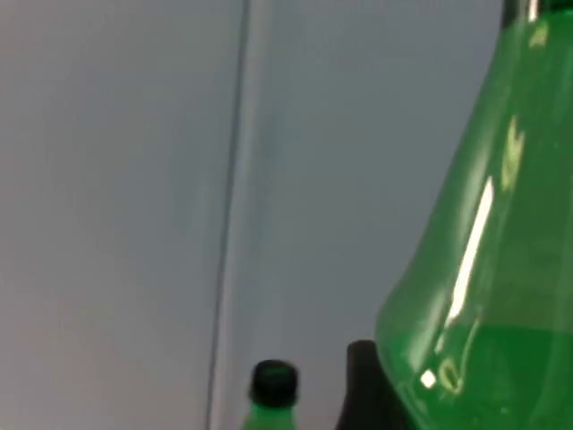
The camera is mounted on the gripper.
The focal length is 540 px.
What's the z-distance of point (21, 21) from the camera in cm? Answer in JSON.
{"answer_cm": 49.6}

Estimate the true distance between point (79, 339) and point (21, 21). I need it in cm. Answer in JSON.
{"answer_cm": 31.1}

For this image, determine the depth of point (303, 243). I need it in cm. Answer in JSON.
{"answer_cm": 46.2}

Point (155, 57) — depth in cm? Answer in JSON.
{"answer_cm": 46.5}

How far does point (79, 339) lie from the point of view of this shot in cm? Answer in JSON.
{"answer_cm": 56.6}

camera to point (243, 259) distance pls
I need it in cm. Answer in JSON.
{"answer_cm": 48.4}

